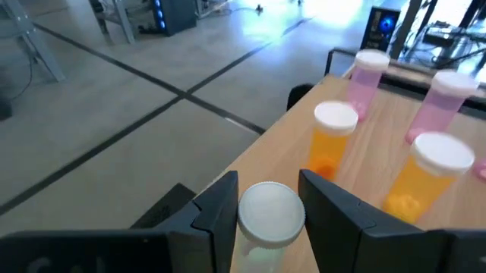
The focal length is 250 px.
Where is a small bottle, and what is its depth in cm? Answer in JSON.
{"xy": [335, 113], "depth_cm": 15.1}
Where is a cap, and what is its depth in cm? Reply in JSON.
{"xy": [270, 207], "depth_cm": 9.4}
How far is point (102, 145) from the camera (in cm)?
160.2
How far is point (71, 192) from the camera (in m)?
1.338
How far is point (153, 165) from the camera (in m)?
1.464
